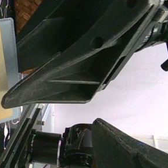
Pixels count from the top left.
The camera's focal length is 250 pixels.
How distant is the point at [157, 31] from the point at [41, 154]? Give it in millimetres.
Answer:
Straight line: 316 mm.
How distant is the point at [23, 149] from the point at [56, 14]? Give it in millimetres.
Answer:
Straight line: 306 mm.
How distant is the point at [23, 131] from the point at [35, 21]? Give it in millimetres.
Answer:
Straight line: 294 mm.
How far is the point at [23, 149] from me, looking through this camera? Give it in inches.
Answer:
Somewhere near 17.2 in.
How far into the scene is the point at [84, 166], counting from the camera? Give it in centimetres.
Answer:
Depth: 43.8 cm.
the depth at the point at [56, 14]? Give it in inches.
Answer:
That's 7.8 in.
